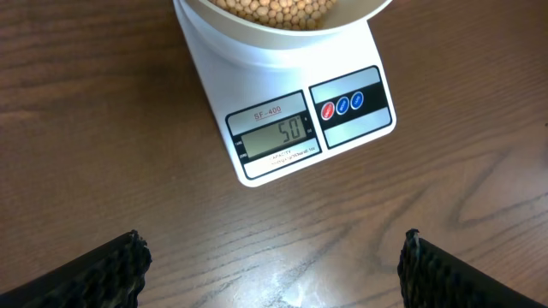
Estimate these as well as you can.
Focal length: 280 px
Operator question: how far should I jog the arm left/right and up/down to center on the white scale at [301, 99]?
0.8 inches to the right, 0.5 inches up
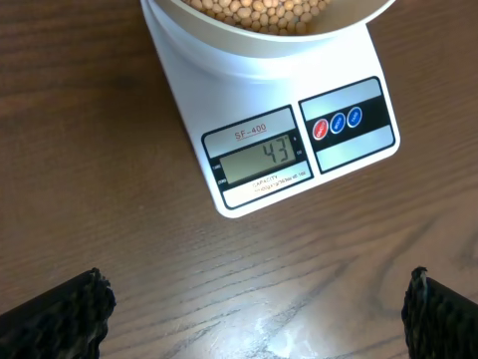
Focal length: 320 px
Operator question: how far should I jog the arm left/right and up/down to center on the white scale at [290, 118]?
0.8 inches to the right, 0.4 inches up
